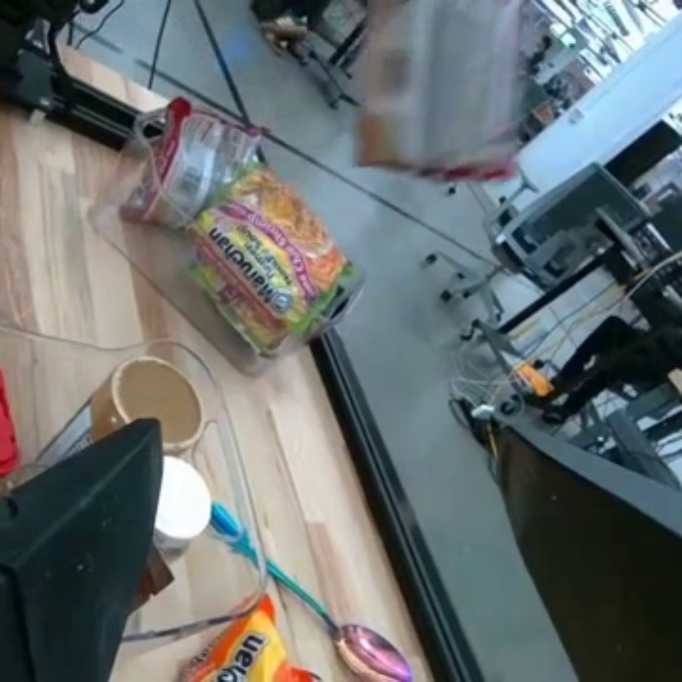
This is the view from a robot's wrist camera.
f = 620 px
- Whether the ramen packet at (x=232, y=654) is to the gripper's right. True or false?
- false
- Tell me whether the ramen packet at (x=232, y=654) is above or below the gripper axis in the wrist view, and how far. Answer in a sentence.
- Offset is 24.9 cm down.
- Is the ramen packet at (x=232, y=654) beyond where the jaws end up after a 10 cm advance along their pointing direction? True or false?
- true
